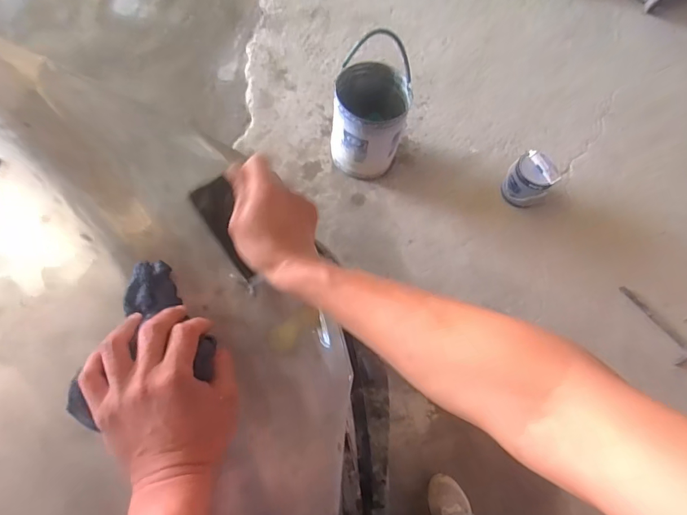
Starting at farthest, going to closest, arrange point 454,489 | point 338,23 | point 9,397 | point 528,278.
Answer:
point 338,23
point 528,278
point 454,489
point 9,397

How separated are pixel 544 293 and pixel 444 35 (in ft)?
4.636

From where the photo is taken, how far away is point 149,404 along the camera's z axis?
1.046 ft

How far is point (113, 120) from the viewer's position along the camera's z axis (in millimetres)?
526

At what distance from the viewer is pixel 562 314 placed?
5.234 feet

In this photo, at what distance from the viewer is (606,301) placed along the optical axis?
1614mm

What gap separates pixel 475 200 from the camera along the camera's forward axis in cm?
174.6

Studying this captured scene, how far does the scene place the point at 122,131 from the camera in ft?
1.690

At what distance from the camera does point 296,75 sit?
1.989 metres

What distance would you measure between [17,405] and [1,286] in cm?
11.9

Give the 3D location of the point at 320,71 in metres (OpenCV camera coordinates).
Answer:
(-0.114, -0.903, 2.005)

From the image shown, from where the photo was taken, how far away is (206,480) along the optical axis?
1.064 feet

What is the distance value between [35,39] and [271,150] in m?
1.405

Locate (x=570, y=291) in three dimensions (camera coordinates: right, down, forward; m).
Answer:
(0.894, 0.132, 1.625)

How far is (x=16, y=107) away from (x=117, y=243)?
0.748 feet

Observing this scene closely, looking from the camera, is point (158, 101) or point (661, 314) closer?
point (661, 314)

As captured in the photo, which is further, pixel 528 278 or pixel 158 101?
pixel 158 101

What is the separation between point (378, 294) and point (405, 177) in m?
1.495

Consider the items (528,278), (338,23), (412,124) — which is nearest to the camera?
(528,278)

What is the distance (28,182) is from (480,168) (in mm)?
1707

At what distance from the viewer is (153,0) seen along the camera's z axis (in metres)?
2.222

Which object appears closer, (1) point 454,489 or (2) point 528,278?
(1) point 454,489

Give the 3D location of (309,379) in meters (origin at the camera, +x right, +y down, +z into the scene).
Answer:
(-0.036, 0.130, 0.440)
